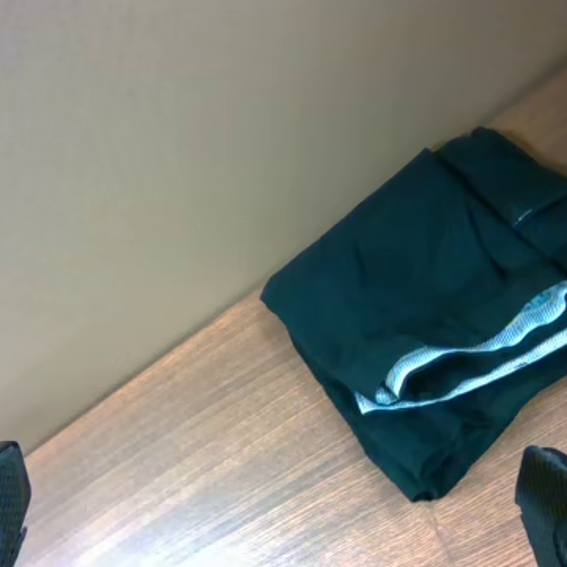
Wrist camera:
Question: How far away is the black cloth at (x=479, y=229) from the hand's fingertips? Measure in cm. Roughly is fine.
Answer: 40 cm

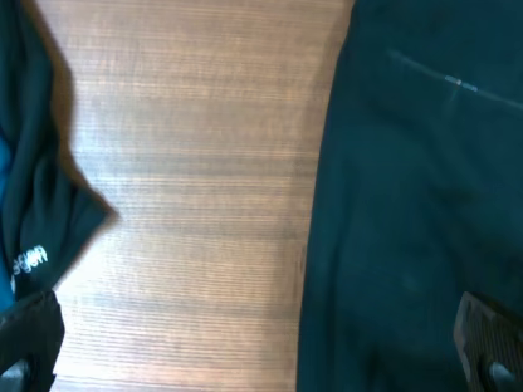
Question: How far away is the black cloth at (x=489, y=191) from the hand's fingertips? Measure in cm. Roughly is fine.
Answer: 26 cm

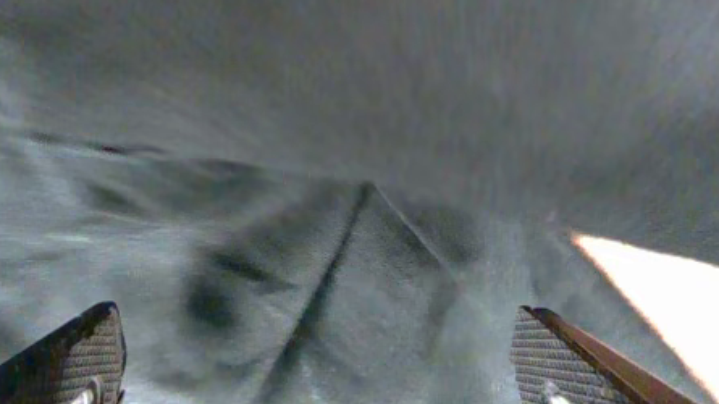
Question: How far away is the black cloth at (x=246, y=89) from the hand's fingertips? Measure in cm. Roughly is fine.
Answer: 5 cm

